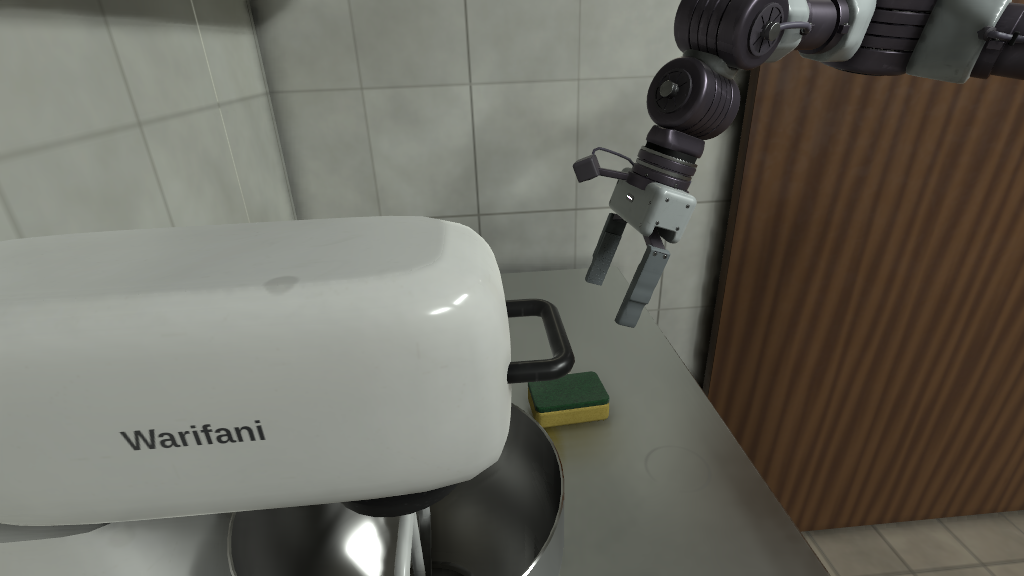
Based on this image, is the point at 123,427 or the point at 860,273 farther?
the point at 860,273

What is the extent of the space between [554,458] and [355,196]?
0.815m

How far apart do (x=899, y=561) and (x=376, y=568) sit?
1.625 m

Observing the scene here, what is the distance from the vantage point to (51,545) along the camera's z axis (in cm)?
25.3

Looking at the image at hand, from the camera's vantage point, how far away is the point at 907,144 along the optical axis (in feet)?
3.363

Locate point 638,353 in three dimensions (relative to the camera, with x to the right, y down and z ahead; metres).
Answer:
(0.194, 0.100, 0.791)

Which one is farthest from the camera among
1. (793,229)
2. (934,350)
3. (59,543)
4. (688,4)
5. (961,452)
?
(961,452)

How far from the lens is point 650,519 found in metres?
0.517

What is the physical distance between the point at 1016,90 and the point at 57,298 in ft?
4.767

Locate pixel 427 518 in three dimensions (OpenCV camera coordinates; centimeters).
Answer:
(-6.6, 18.0, 40.3)

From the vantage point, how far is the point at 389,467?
0.240 metres

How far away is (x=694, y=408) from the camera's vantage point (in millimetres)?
669

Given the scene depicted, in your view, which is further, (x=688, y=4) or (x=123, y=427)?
(x=688, y=4)

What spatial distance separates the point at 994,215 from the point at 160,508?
150.3 cm

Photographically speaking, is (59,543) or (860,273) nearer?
(59,543)

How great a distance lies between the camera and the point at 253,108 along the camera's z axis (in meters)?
0.858

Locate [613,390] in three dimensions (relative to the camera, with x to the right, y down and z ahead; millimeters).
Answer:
(139, 141, 709)

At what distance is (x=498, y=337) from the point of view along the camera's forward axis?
0.771 ft

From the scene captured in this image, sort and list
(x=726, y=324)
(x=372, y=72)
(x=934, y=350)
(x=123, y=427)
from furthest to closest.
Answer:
(x=934, y=350)
(x=726, y=324)
(x=372, y=72)
(x=123, y=427)

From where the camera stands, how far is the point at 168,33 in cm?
62.6

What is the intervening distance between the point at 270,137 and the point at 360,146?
6.12 inches

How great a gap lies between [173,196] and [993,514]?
7.218ft

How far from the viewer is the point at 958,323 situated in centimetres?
122.3
